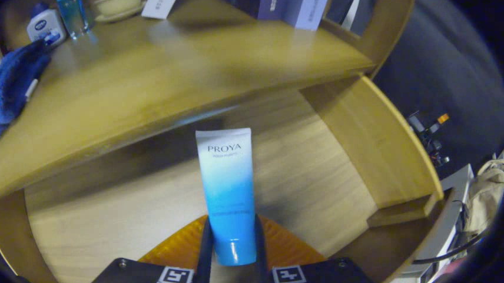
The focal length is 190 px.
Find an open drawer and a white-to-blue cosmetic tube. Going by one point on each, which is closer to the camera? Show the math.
Open drawer: pixel (101, 210), depth ~ 17.9 cm
White-to-blue cosmetic tube: pixel (227, 186), depth ~ 14.5 cm
Compare the depths: 14.5 < 17.9
Closer to the camera: white-to-blue cosmetic tube
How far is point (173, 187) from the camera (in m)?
0.198
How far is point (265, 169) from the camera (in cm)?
21.3
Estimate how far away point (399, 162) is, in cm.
14.3
